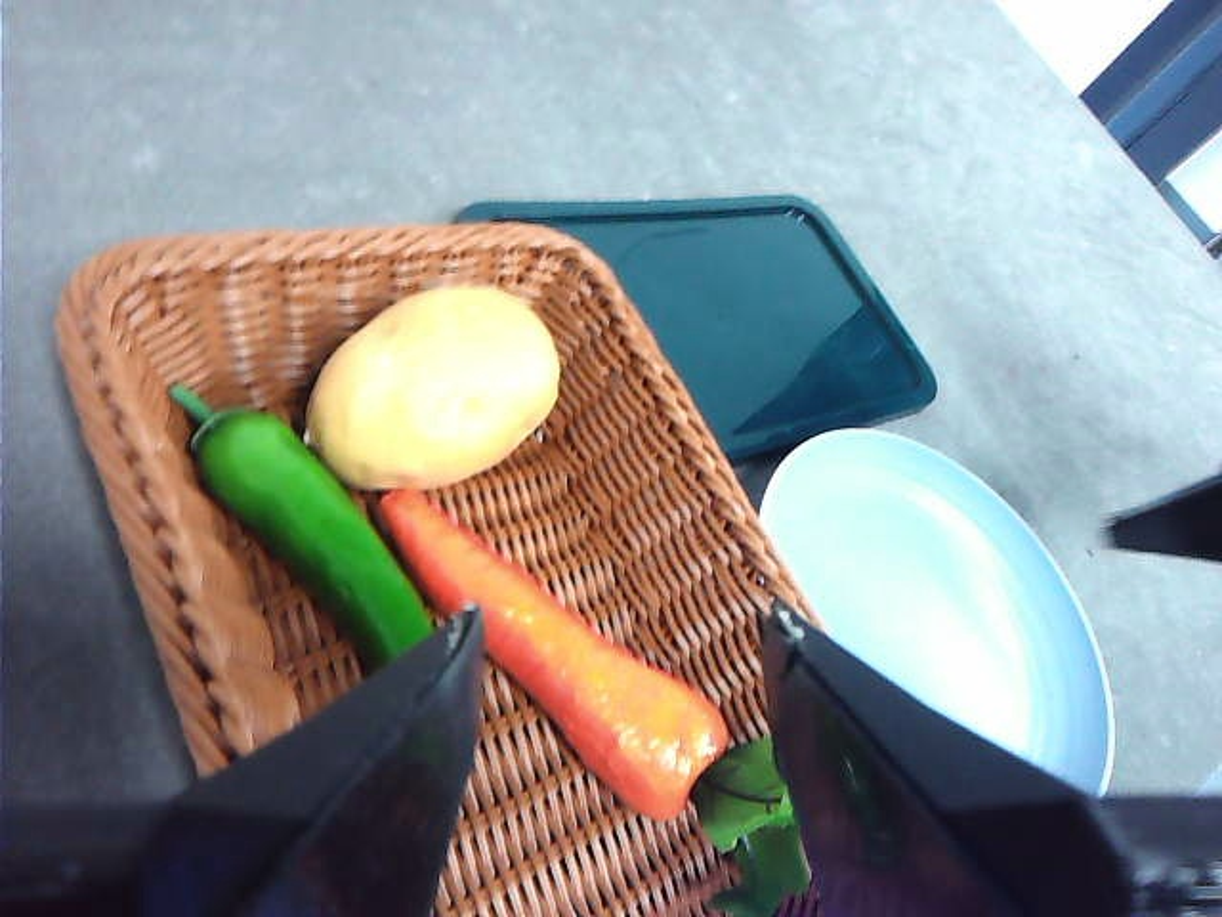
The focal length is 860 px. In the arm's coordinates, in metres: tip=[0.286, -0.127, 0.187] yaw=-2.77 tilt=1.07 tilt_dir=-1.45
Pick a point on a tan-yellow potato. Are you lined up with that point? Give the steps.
Tan-yellow potato: pixel (436, 388)
Where the gripper would land if lowered vertically: (382, 882)
Gap right in the image ≈ -0.020 m, after correcting for the viewing angle (in raw pixels, the point is right of the landing spot)
Gap up in the image ≈ 0.129 m
Image right, in the arm's axes = (cos(yaw), sin(yaw)) = (cos(-2.77), sin(-2.77)) = (-0.932, -0.363)
Image up, in the arm's axes = (-sin(yaw), cos(yaw)) = (0.363, -0.932)
Move = gap right × image right + gap up × image up = -0.020 × (-0.932, -0.363) + 0.129 × (0.363, -0.932) = (0.065, -0.113) m
Goal = tip + move = (0.286, -0.127) + (0.065, -0.113) = (0.351, -0.240) m
Distance to move = √(0.065² + (-0.113)²) = 0.130 m
Lined up (within 0.02 m)? 0.130 ≥ 0.02, so no
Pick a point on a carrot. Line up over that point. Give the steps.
Carrot: pixel (562, 656)
Where the gripper would land if lowered vertically: (382, 882)
Gap right in the image ≈ 0.037 m
Gap up in the image ≈ 0.060 m
Image right, in the arm's axes = (cos(yaw), sin(yaw)) = (cos(-2.77), sin(-2.77)) = (-0.932, -0.363)
Image up, in the arm's axes = (-sin(yaw), cos(yaw)) = (0.363, -0.932)
Move = gap right × image right + gap up × image up = 0.037 × (-0.932, -0.363) + 0.060 × (0.363, -0.932) = (-0.013, -0.069) m
Goal = tip + move = (0.286, -0.127) + (-0.013, -0.069) = (0.273, -0.196) m
Distance to move = √((-0.013)² + (-0.069)²) = 0.070 m
Lined up already (within 0.02 m)? 0.070 ≥ 0.02, so no
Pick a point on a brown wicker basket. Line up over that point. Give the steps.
Brown wicker basket: pixel (631, 384)
Where the gripper would land if lowered vertically: (382, 882)
Gap right in the image ≈ 0.055 m
Gap up in the image ≈ 0.173 m
Image right, in the arm's axes = (cos(yaw), sin(yaw)) = (cos(-2.77), sin(-2.77)) = (-0.932, -0.363)
Image up, in the arm's axes = (-sin(yaw), cos(yaw)) = (0.363, -0.932)
Move = gap right × image right + gap up × image up = 0.055 × (-0.932, -0.363) + 0.173 × (0.363, -0.932) = (0.012, -0.181) m
Goal = tip + move = (0.286, -0.127) + (0.012, -0.181) = (0.298, -0.308) m
Distance to move = √(0.012² + (-0.181)²) = 0.181 m
Lined up already (within 0.02 m)? 0.181 ≥ 0.02, so no
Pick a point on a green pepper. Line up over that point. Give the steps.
Green pepper: pixel (304, 520)
Where the gripper would land if lowered vertically: (382, 882)
Gap right in the image ≈ -0.049 m
Gap up in the image ≈ 0.088 m
Image right, in the arm's axes = (cos(yaw), sin(yaw)) = (cos(-2.77), sin(-2.77)) = (-0.932, -0.363)
Image up, in the arm's axes = (-sin(yaw), cos(yaw)) = (0.363, -0.932)
Move = gap right × image right + gap up × image up = -0.049 × (-0.932, -0.363) + 0.088 × (0.363, -0.932) = (0.078, -0.064) m
Goal = tip + move = (0.286, -0.127) + (0.078, -0.064) = (0.364, -0.191) m
Distance to move = √(0.078² + (-0.064)²) = 0.101 m
Lined up already (within 0.02 m)? 0.101 ≥ 0.02, so no
